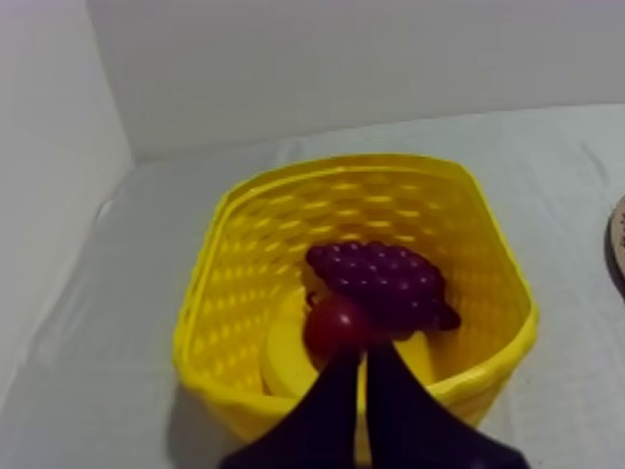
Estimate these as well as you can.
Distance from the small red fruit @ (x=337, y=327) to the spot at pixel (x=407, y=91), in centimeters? Approximately 45.6 cm.
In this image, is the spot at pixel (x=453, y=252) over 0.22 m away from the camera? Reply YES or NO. YES
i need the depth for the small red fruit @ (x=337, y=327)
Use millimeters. Estimated at 316 mm.
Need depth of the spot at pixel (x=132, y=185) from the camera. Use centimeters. Looks like 69.4 cm.
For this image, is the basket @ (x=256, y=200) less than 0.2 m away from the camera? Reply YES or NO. NO
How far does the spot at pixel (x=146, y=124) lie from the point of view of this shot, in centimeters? Close to 72.1 cm.
